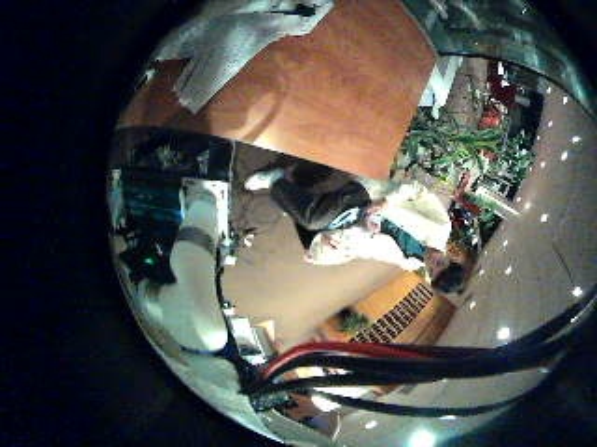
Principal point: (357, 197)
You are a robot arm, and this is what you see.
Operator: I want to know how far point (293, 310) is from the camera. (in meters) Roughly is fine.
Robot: Roughly 1.99 m.
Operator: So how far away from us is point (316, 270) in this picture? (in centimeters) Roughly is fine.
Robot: Roughly 183 cm.
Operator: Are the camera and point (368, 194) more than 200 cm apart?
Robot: No.
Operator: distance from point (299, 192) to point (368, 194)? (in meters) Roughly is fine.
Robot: Roughly 0.37 m.
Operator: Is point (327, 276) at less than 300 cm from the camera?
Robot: Yes.
